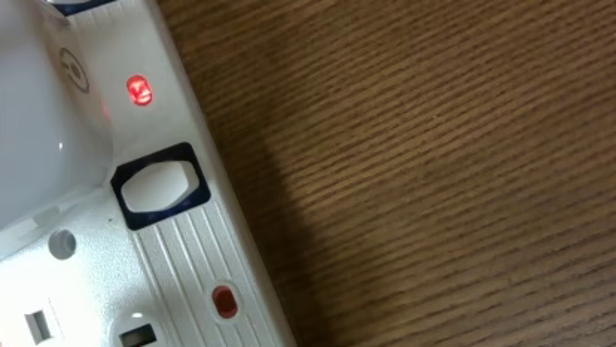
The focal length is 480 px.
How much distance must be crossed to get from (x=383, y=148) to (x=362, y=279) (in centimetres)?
3.5

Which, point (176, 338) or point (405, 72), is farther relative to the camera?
point (405, 72)

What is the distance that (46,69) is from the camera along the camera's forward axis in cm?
8.1

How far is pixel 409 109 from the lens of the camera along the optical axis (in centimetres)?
13.0

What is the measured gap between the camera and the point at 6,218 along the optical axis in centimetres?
8.2

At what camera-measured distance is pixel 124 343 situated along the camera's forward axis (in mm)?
105

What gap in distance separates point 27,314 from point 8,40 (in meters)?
0.07

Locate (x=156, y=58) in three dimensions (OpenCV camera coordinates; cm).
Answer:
(-3.6, -2.8, 11.5)

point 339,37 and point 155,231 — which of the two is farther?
point 339,37

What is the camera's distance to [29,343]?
0.348 feet

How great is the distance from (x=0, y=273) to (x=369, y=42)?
0.11 metres

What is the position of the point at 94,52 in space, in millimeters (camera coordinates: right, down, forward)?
(-50, -28, 110)

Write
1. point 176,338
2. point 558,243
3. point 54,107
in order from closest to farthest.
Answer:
point 54,107 → point 176,338 → point 558,243

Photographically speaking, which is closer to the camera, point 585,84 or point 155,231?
point 155,231

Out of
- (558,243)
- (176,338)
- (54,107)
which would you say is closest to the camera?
(54,107)

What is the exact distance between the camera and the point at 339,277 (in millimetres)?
128

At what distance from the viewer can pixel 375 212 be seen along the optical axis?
0.422 feet

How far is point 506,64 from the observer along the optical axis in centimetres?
12.9

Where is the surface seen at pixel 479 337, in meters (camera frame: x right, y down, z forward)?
(0.043, 0.042, 0.126)

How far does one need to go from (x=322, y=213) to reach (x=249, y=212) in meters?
0.02

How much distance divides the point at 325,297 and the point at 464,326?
3.6 cm

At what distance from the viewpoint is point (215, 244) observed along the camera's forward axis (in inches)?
4.35

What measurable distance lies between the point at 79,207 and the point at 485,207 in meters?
0.10
